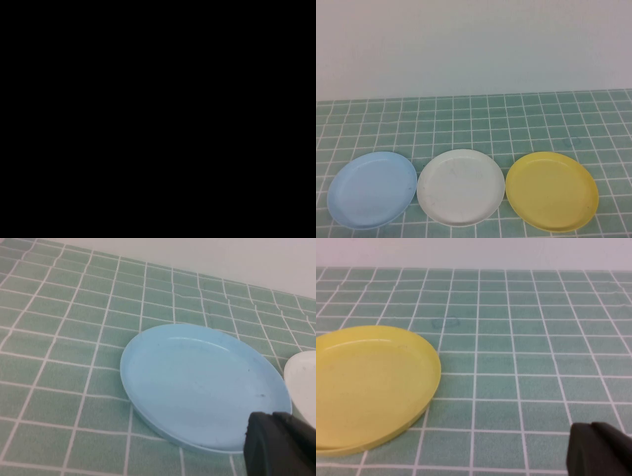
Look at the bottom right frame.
Point (568, 256) is farther from the camera than point (581, 323) by 4 inches.
Point (366, 263) is farther from the camera than point (588, 407) by 10 inches.
Point (607, 287) is farther from the camera than point (354, 340) by 4 inches.
The camera is separated from the yellow plate @ (368, 387) by 13 inches.
The picture puts point (482, 408) at a depth of 13 inches.
